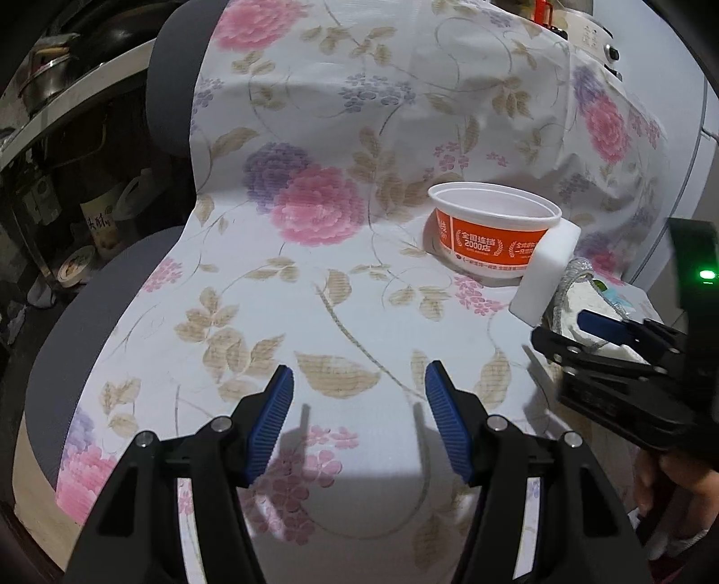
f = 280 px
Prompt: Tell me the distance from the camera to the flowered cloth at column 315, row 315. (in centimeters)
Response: 21.3 cm

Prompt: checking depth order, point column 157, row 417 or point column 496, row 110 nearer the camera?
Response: point column 157, row 417

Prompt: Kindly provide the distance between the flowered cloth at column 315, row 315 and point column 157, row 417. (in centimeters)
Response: 14.2 cm

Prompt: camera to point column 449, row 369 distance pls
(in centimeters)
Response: 18.0 cm

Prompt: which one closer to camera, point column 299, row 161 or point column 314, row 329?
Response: point column 314, row 329

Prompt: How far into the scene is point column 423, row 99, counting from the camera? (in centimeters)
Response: 22.8 cm

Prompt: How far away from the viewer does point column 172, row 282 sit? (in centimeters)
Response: 22.3 cm

